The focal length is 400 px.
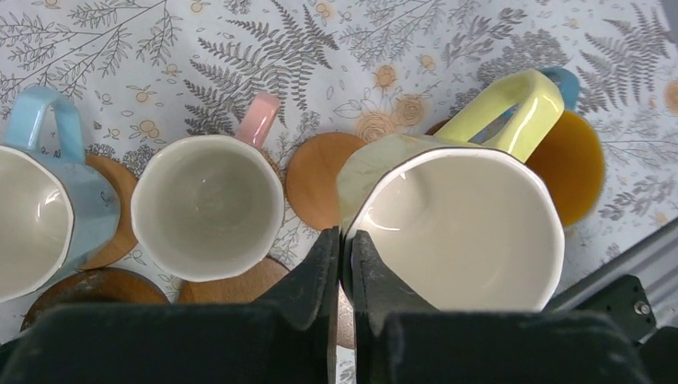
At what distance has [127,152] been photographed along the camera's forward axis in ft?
1.07

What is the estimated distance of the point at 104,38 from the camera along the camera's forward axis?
321 mm

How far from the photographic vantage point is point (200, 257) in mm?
234

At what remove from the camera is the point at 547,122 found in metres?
0.14

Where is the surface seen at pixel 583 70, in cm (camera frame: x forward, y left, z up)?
(41.0, -26.2, 13.0)

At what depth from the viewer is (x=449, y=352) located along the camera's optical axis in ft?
0.10

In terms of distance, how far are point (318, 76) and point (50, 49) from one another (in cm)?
21.3

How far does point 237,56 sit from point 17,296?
0.756 ft

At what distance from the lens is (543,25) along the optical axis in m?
0.40

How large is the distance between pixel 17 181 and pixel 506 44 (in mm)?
417

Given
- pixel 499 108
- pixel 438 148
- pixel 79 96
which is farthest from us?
pixel 79 96

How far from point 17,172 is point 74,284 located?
0.12 m

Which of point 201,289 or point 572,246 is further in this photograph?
point 572,246

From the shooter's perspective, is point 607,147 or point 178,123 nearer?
point 178,123

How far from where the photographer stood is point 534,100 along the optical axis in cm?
14.2

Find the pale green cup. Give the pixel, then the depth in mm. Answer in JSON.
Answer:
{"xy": [461, 226], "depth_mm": 181}

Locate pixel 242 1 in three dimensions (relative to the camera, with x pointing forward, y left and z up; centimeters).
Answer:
(34.1, 8.3, 16.4)

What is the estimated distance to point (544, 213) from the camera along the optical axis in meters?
0.14
